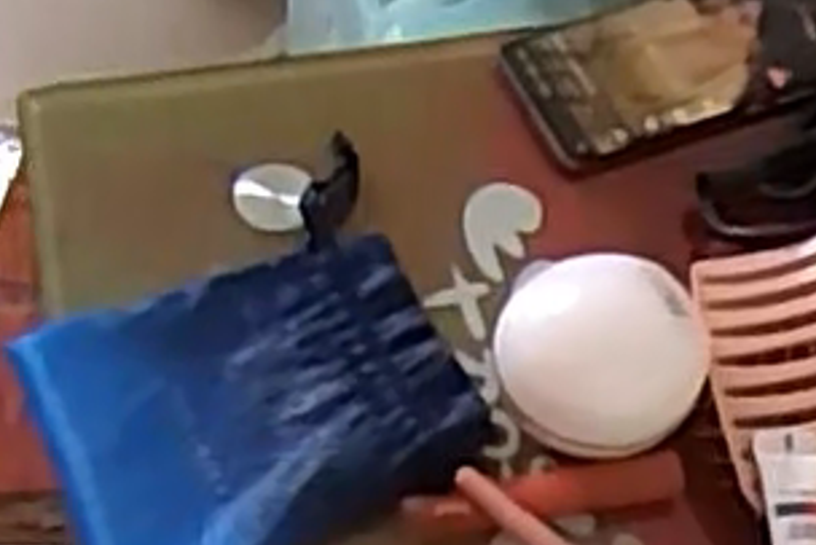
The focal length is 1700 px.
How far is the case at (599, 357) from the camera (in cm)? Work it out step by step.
Endpoints: (490, 357), (708, 357)
Physical size ≈ 8.1 cm
Size in pixels = 708 - 490 = 218 px
Depth = focal length · physical size / size in pixels = 1700 · 8.1 / 218 = 63.2 cm
